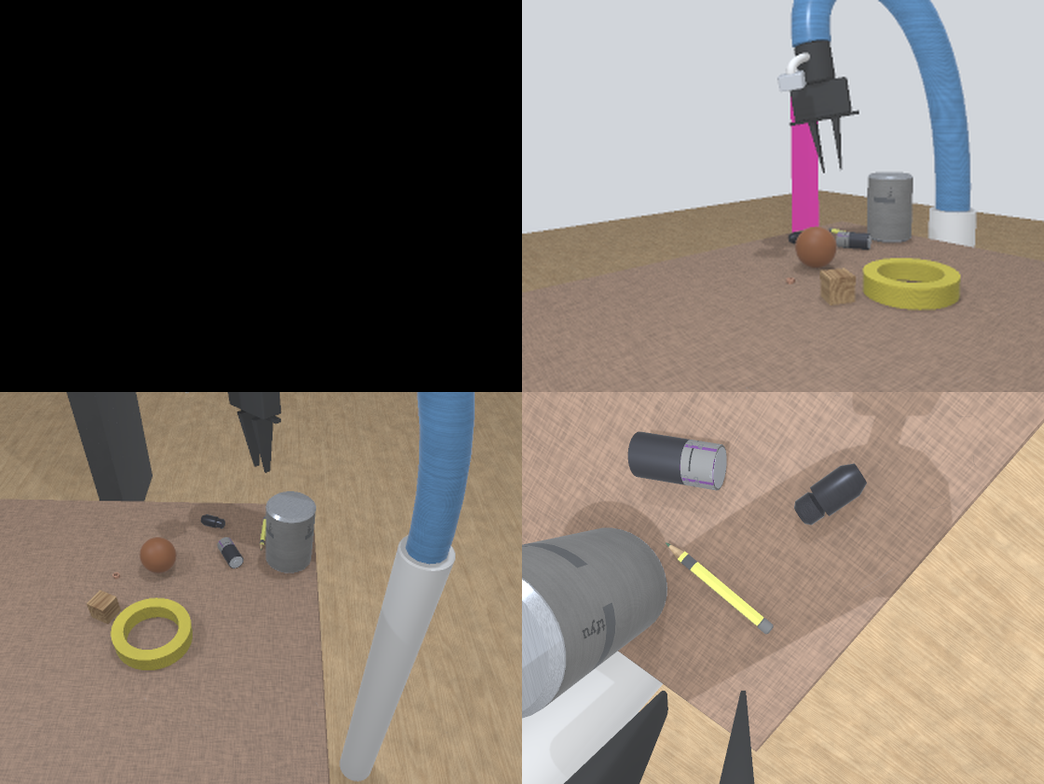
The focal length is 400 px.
[request] Tell me the distance from the viewpoint to the plug at x=831, y=493. I need it in mm. No need to be exact. Say it as you would aloud.
[reply] two hundred twenty-one millimetres
[request] Tell me the distance from the viewpoint to the can at x=565, y=612. I need it in mm. No need to be exact. Say it as you would aloud.
[reply] one hundred seventy-three millimetres
[request] Tell me the distance from the viewpoint to point x=790, y=680. I need it in mm. No need to be exact. Say it as you would aloud.
[reply] two hundred seventy-six millimetres
[request] Tell me the distance from the viewpoint to the battery at x=678, y=460. I need it in mm. No need to be exact. Say it as you would aloud.
[reply] two hundred twenty-two millimetres
[request] Tell me the distance from the viewpoint to the pencil at x=722, y=589. I need it in mm. No need to be exact. Say it as you would aloud.
[reply] two hundred fifty-eight millimetres
[request] Tell me the distance from the viewpoint to point x=743, y=519. I need it in mm. No need to be exact. Say it as you would aloud.
[reply] two hundred fifty-two millimetres
[request] Can you tell me which is farther away, point x=560, y=646 or point x=790, y=572?
[reply] point x=790, y=572
